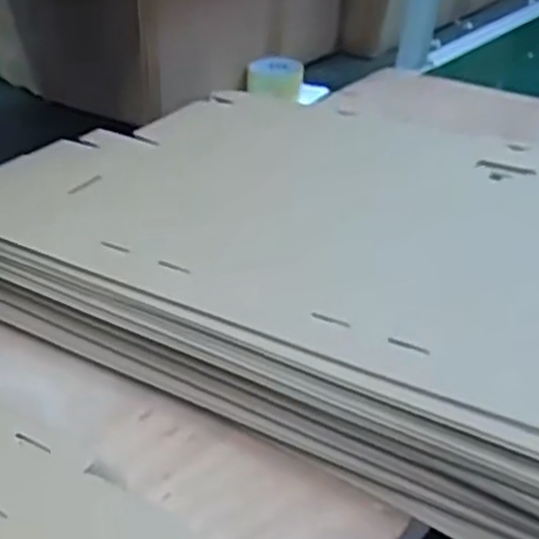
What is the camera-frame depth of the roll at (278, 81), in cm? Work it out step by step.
Edges: (246, 78), (303, 78)
True size parallel to the image plane ≈ 8.7 cm
Size in pixels = 303 − 246 = 57 px
Focal length ≈ 760 px
Depth = focal length × true size ÷ size in pixels = 760 × 8.7 ÷ 57 = 116.0 cm
